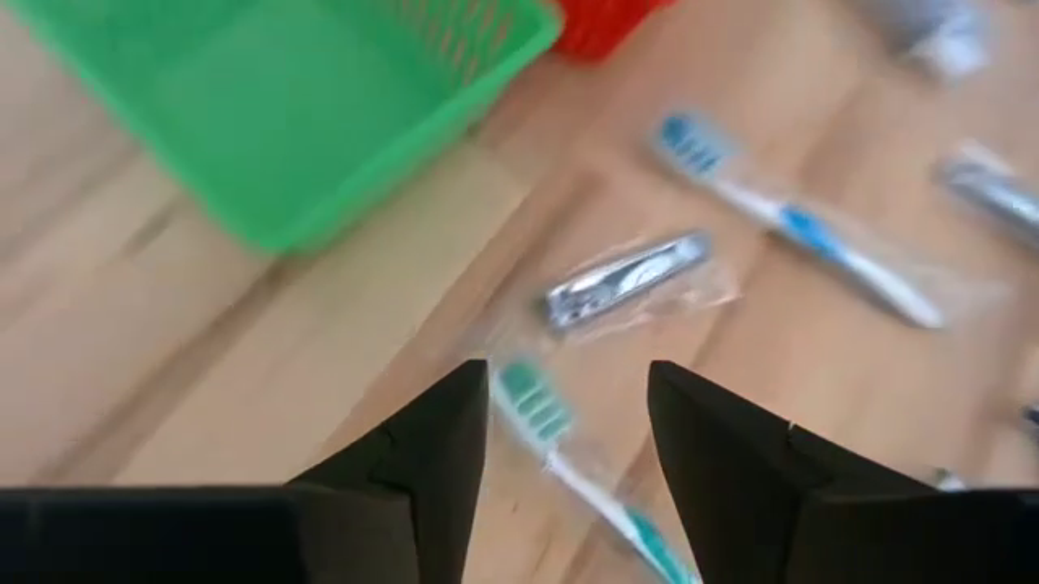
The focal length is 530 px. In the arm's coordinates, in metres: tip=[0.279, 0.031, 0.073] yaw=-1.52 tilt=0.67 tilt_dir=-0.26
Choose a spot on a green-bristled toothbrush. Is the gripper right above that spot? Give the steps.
Green-bristled toothbrush: pixel (533, 403)
Spot straight below the gripper: (498, 414)
Gap right in the image ~ 0.012 m
Gap up in the image ~ 0.004 m
Image right, in the arm's axes = (cos(yaw), sin(yaw)) = (cos(-1.52), sin(-1.52)) = (0.051, -0.999)
Image up, in the arm's axes = (-sin(yaw), cos(yaw)) = (0.999, 0.051)
Move = gap right * image right + gap up * image up = 0.012 * (0.051, -0.999) + 0.004 * (0.999, 0.051) = (0.005, -0.012) m
Target = tip + move = (0.279, 0.031) + (0.005, -0.012) = (0.284, 0.019) m
Distance to move = sqrt(0.005**2 + (-0.012)**2) = 0.013 m
Lined up (within 0.02 m)? 0.013 < 0.02, so yes
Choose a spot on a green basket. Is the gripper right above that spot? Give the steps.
Green basket: pixel (309, 112)
Spot straight below the gripper: (498, 414)
Gap right in the image ~ -0.074 m
Gap up in the image ~ 0.105 m
Image right, in the arm's axes = (cos(yaw), sin(yaw)) = (cos(-1.52), sin(-1.52)) = (0.051, -0.999)
Image up, in the arm's axes = (-sin(yaw), cos(yaw)) = (0.999, 0.051)
Move = gap right * image right + gap up * image up = -0.074 * (0.051, -0.999) + 0.105 * (0.999, 0.051) = (0.101, 0.079) m
Target = tip + move = (0.279, 0.031) + (0.101, 0.079) = (0.380, 0.110) m
Distance to move = sqrt(0.101**2 + 0.079**2) = 0.128 m
Lined up (within 0.02 m)? 0.128 >= 0.02, so no
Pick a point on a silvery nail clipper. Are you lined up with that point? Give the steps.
Silvery nail clipper: pixel (625, 279)
Spot straight below the gripper: (498, 414)
Gap right in the image ~ 0.048 m
Gap up in the image ~ 0.052 m
Image right, in the arm's axes = (cos(yaw), sin(yaw)) = (cos(-1.52), sin(-1.52)) = (0.051, -0.999)
Image up, in the arm's axes = (-sin(yaw), cos(yaw)) = (0.999, 0.051)
Move = gap right * image right + gap up * image up = 0.048 * (0.051, -0.999) + 0.052 * (0.999, 0.051) = (0.054, -0.045) m
Target = tip + move = (0.279, 0.031) + (0.054, -0.045) = (0.333, -0.014) m
Distance to move = sqrt(0.054**2 + (-0.045)**2) = 0.070 m
Lined up (within 0.02 m)? 0.070 >= 0.02, so no
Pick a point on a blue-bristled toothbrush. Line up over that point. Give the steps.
Blue-bristled toothbrush: pixel (797, 219)
Spot straight below the gripper: (498, 414)
Gap right in the image ~ 0.126 m
Gap up in the image ~ 0.083 m
Image right, in the arm's axes = (cos(yaw), sin(yaw)) = (cos(-1.52), sin(-1.52)) = (0.051, -0.999)
Image up, in the arm's axes = (-sin(yaw), cos(yaw)) = (0.999, 0.051)
Move = gap right * image right + gap up * image up = 0.126 * (0.051, -0.999) + 0.083 * (0.999, 0.051) = (0.089, -0.122) m
Target = tip + move = (0.279, 0.031) + (0.089, -0.122) = (0.368, -0.091) m
Distance to move = sqrt(0.089**2 + (-0.122)**2) = 0.151 m
Lined up before the move (within 0.02 m)? 0.151 >= 0.02, so no
